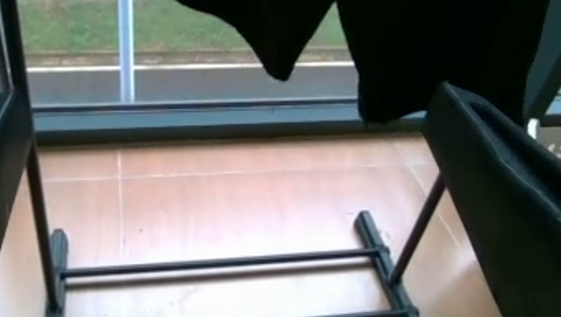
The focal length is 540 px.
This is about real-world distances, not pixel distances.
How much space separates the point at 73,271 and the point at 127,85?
0.575 m

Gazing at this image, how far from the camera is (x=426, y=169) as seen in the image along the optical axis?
179.2 centimetres

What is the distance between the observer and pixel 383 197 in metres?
1.646

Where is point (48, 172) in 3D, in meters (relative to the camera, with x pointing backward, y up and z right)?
(-1.471, -0.042, -0.665)

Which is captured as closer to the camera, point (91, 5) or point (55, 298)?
point (55, 298)

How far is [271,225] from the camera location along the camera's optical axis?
1.456 meters

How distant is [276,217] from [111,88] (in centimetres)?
58.8

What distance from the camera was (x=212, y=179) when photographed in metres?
1.596

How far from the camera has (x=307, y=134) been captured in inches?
69.87

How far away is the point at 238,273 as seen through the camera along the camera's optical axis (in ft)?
4.169

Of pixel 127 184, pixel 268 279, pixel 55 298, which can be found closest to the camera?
pixel 55 298

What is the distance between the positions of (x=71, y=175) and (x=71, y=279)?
417 mm

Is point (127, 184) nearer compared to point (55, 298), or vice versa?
point (55, 298)

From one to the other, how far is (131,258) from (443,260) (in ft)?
2.533

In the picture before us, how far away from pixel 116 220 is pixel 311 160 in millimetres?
667

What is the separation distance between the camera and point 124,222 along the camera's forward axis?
1.365 m

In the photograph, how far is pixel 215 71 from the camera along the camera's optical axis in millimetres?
1555

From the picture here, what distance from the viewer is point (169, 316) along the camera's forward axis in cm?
113.4

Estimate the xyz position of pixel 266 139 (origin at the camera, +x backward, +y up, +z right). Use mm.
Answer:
(-1748, 63, -52)

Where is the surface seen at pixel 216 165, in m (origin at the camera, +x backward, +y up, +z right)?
(-1.637, -0.021, -0.198)

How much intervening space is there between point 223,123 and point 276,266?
50.9cm

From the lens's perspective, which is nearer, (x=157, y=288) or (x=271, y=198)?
(x=157, y=288)

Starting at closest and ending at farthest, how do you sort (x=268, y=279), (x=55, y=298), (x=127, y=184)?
(x=55, y=298), (x=268, y=279), (x=127, y=184)
